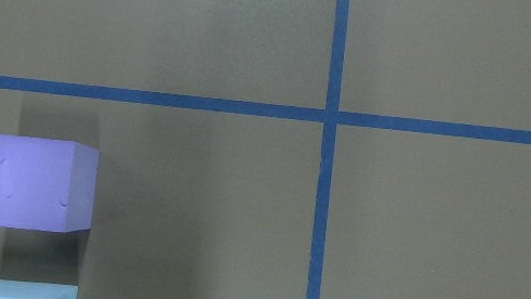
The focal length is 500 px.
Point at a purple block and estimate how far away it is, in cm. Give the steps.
Position in the image: (37, 183)
Opposite edges: (31, 228), (41, 139)
Size in pixels = sqrt((41 - 31)^2 + (228 - 139)^2) = 90 px
True size ≈ 5.9 cm
Depth = focal length * true size / size in pixels = 500 * 5.9 / 90 = 32.8 cm
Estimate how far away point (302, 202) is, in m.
0.381
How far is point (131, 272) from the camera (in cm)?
37.9
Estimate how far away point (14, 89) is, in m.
0.397
